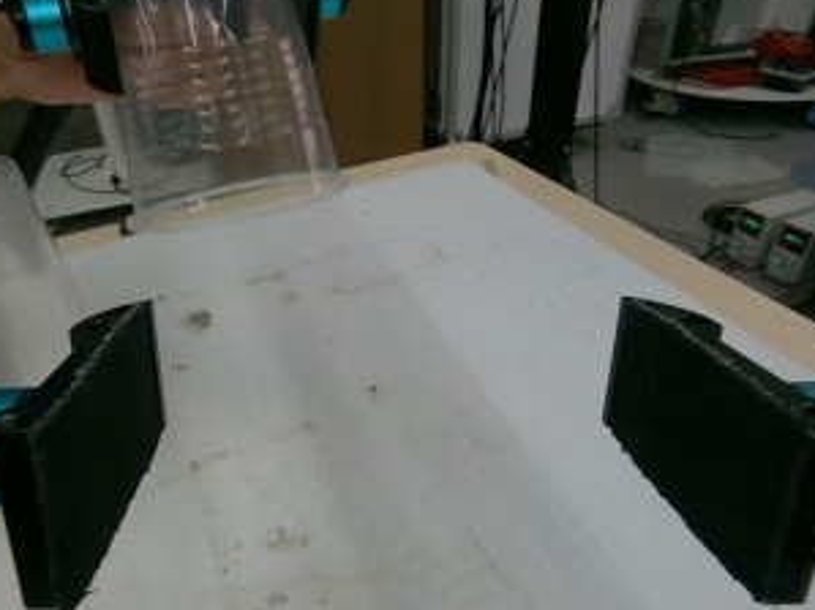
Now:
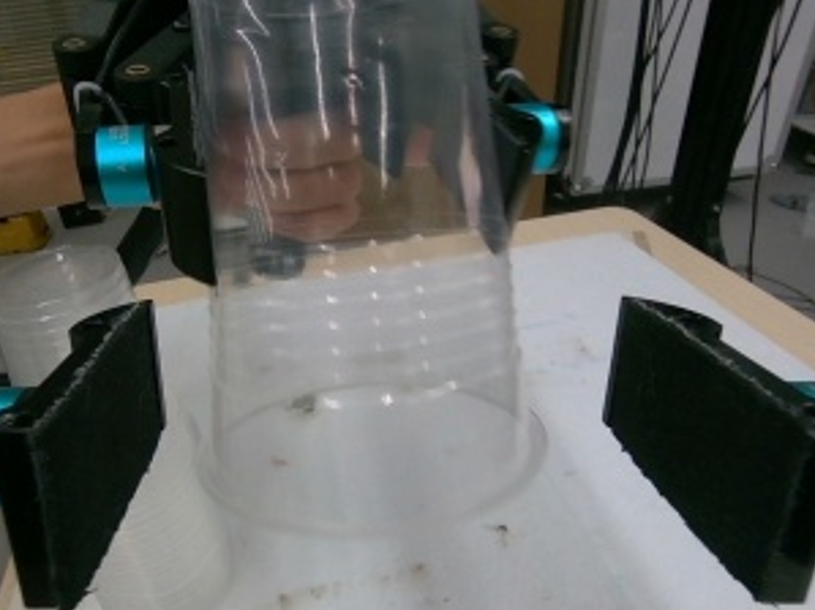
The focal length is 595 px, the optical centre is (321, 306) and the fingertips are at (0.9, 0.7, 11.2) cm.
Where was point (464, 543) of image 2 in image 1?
[342, 403]
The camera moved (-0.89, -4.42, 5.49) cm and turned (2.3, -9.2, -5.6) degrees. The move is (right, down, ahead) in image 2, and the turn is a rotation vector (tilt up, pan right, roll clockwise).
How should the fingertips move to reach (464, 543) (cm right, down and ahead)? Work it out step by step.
Same point in image 1: (342, 403)
Lens distortion: small
With the camera's turn undone = (342, 403) rotated by (-2.3, 9.2, 5.6) degrees = (428, 436)
Parallax in y = 436 - 543 = -107 px
Pixels from centre = 436 - 306 = 130 px
Depth = (focal length · move down - pixels from centre · move ahead) / parallax = (595 · (-4.42) - 130 · 5.49) / (-107) = (-2629.9 - 713.7) / (-107) = -3343.6 / (-107) = 31.2 cm
Right of the camera = (x - centre x) · depth / focal length = (464 - 321) · 31.2 / 595 = 7.5 cm
Down from the camera = (y - centre y) · depth / focal length = (543 - 306) · 31.2 / 595 = 12.4 cm
From the fingertips = (right, down, depth) - fingertips = (7.5, 12.4, 31.2) - (0.9, 0.7, 11.2) = (6.6, 11.7, 20.0) cm
Between the fingers? no
